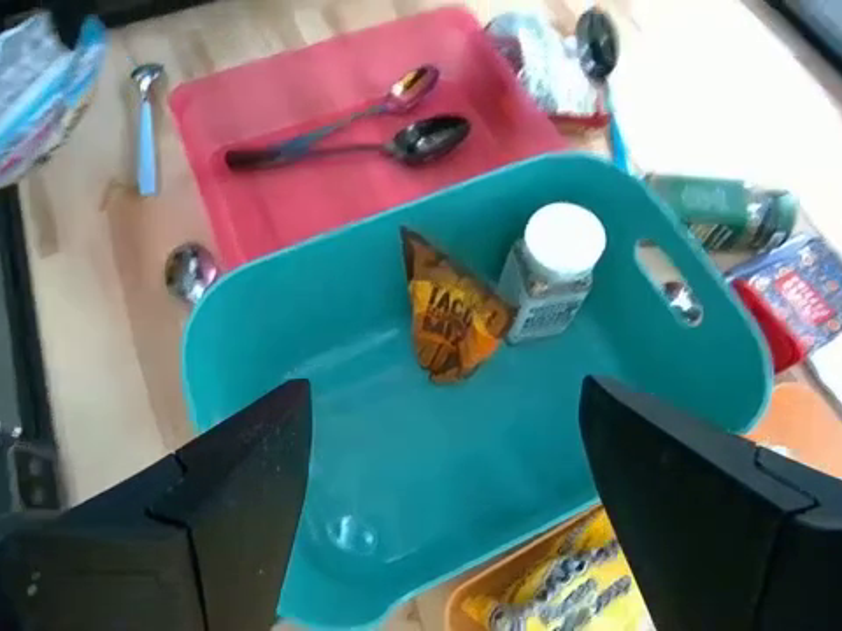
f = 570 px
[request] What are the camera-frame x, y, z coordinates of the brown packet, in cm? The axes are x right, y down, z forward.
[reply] (3.3, 0.1, 33.4)
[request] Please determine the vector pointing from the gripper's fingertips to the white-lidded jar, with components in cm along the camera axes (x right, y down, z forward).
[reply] (7.6, -5.2, 21.3)
